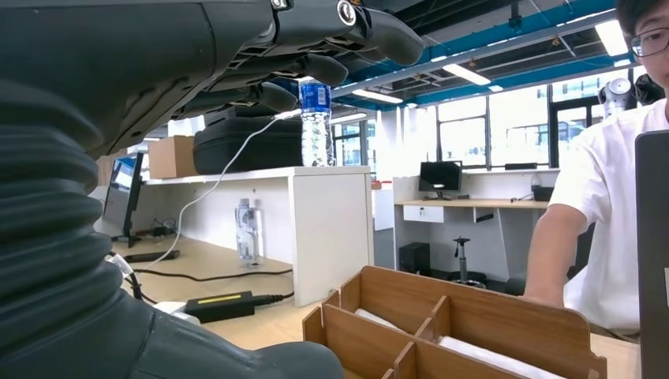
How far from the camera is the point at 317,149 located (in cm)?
67.1

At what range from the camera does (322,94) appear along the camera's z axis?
2.197ft

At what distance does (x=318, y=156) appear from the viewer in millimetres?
671
